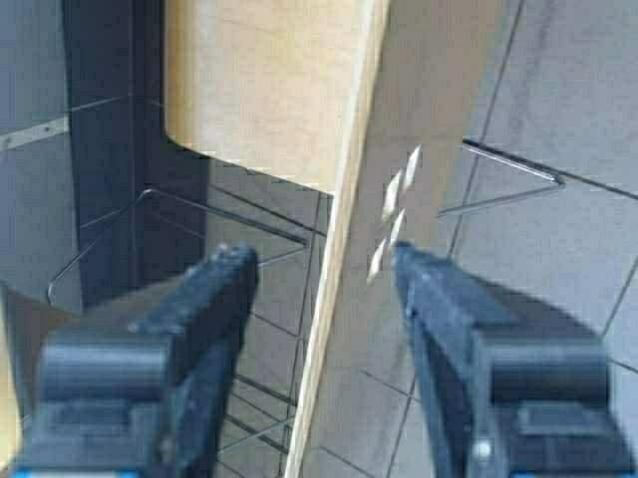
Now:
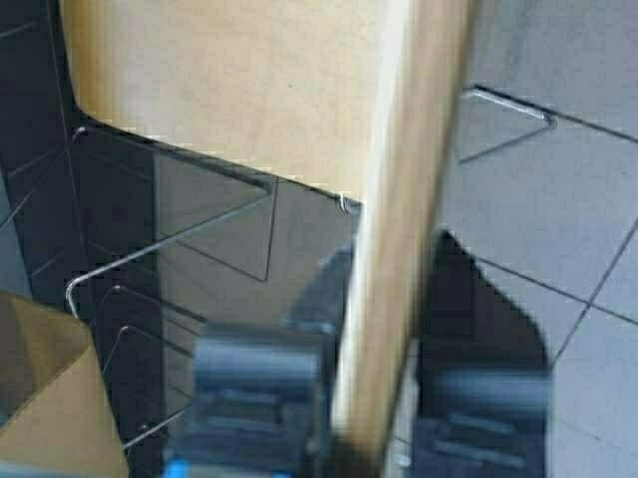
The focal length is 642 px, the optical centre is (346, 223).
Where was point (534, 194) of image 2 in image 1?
[541, 245]
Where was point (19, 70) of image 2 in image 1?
[105, 132]
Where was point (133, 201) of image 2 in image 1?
[184, 257]
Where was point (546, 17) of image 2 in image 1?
[545, 88]
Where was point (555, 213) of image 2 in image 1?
[560, 263]
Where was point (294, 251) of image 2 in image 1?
hidden
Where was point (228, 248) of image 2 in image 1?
[266, 303]
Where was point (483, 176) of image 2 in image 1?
[496, 229]
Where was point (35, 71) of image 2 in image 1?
[117, 134]
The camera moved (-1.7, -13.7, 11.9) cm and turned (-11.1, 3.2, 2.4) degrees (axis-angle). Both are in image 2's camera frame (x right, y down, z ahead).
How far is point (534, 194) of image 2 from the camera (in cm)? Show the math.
Same point in image 1: (541, 245)
Lens distortion: small
With the camera's turn undone = (541, 245) rotated by (11.1, -3.2, -2.4) degrees = (503, 113)
Shift in y = 113 - 194 = -81 px
Pixels from centre = 113 - 223 = -110 px
Depth = (focal length · move down - pixels from centre · move ahead) / shift = (642 · (-13.7) - (-110) · 11.9) / (-81) = (-8795.4 - (-1309)) / (-81) = -7486.4 / (-81) = 92.4 cm
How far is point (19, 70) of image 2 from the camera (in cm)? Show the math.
Same point in image 1: (105, 132)
Lens distortion: small
With the camera's turn undone = (105, 132) rotated by (11.1, -3.2, -2.4) degrees = (44, 8)
Shift in y = 8 - 70 = -62 px
Pixels from centre = 8 - 223 = -215 px
Depth = (focal length · move down - pixels from centre · move ahead) / shift = (642 · (-13.7) - (-215) · 11.9) / (-62) = (-8795.4 - (-2558.5)) / (-62) = -6236.9 / (-62) = 100.6 cm
